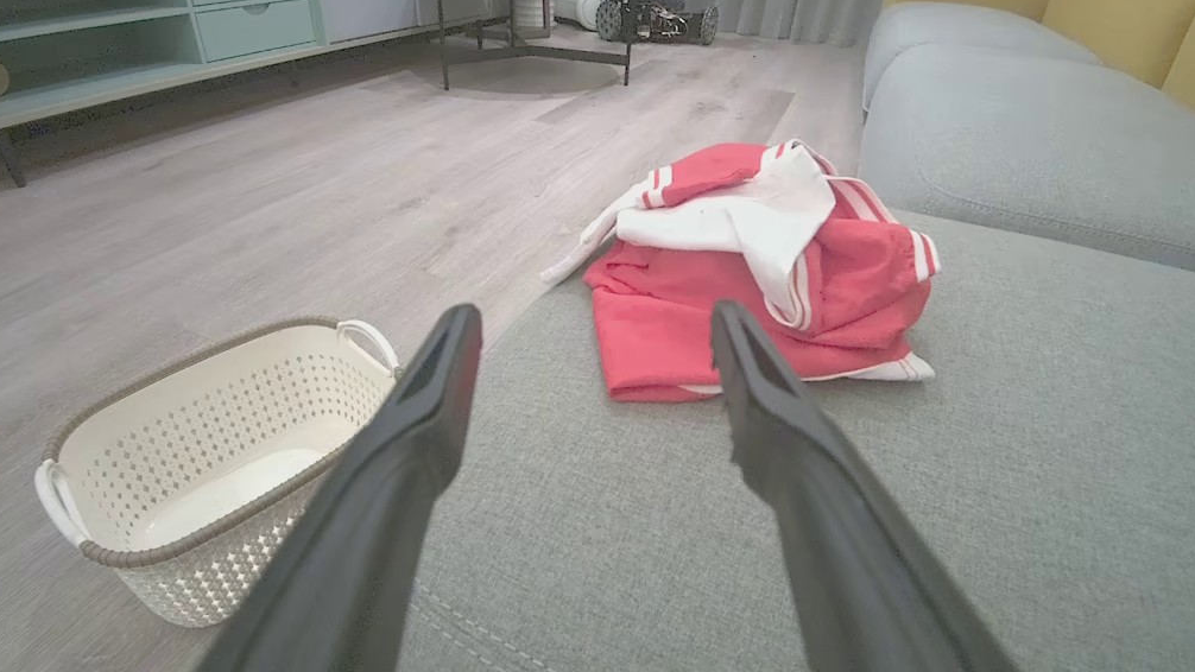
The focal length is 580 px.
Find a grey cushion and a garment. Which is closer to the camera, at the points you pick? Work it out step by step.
Grey cushion: at (1026, 145), depth: about 70.6 cm
Garment: at (741, 224), depth: about 29.1 cm
Comparison: 29.1 < 70.6
Closer to the camera: garment
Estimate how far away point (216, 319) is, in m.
0.926
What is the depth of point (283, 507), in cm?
51.3
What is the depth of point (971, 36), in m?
1.618
